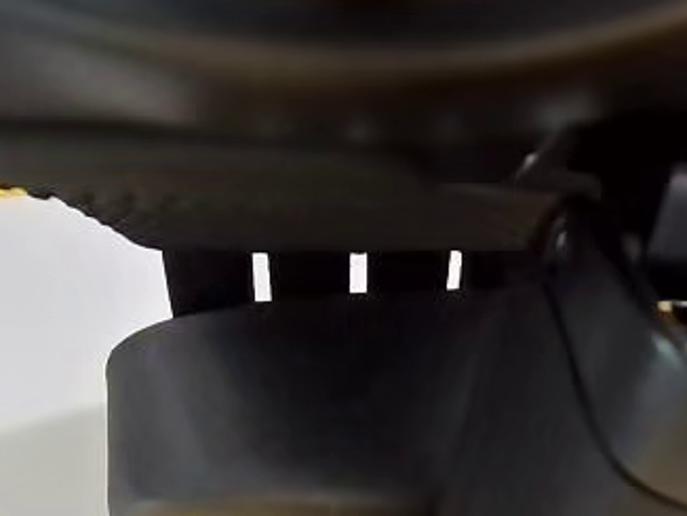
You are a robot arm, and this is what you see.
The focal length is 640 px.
the point at <300, 401> observed depth (centimetres): 9.5
the point at <557, 316> observed depth (centimetres): 6.0
the point at <87, 125> observed depth (centimetres): 5.9
the point at <397, 512> observed depth (centimetres): 8.5
the point at <437, 340> observed depth (centimetres): 9.0
the point at <211, 392> observed depth (centimetres): 9.9
depth of the point at <489, 510> (centimetres): 6.7
the point at <437, 340> to the point at <397, 512> straight line (centimetres): 2.5
